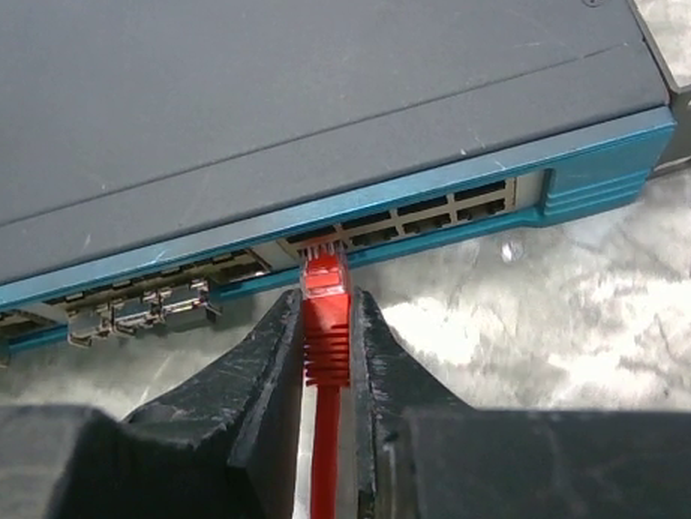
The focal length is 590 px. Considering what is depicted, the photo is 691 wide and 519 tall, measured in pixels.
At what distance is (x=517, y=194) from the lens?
141 millimetres

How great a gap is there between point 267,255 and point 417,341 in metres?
0.05

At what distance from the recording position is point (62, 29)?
16.6 centimetres

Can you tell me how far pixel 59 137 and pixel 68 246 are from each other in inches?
1.28

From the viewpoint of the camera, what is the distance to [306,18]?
0.479 feet

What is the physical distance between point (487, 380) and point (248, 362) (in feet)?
0.25

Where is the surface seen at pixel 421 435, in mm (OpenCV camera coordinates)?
(4, 10, 34)

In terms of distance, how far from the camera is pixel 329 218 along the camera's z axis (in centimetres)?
12.9

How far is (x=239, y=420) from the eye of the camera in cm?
7.4

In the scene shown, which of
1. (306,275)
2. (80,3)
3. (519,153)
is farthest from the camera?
(80,3)

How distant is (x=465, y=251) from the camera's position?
0.16 meters

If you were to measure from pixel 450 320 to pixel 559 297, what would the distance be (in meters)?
0.03

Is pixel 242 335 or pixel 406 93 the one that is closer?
pixel 406 93

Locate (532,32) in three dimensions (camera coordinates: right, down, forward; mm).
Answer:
(42, -51, 130)

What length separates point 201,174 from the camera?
5.45 inches

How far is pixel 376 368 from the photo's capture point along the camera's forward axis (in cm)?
9.6

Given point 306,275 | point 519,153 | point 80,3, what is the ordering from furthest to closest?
point 80,3 → point 306,275 → point 519,153

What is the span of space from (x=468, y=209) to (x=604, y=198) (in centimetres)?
3.5

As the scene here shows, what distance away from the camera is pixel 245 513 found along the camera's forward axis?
0.07m

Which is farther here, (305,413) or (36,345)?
(36,345)

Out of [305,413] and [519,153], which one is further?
[305,413]

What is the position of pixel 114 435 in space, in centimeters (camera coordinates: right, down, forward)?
(-1.5, 1.2, 3.9)
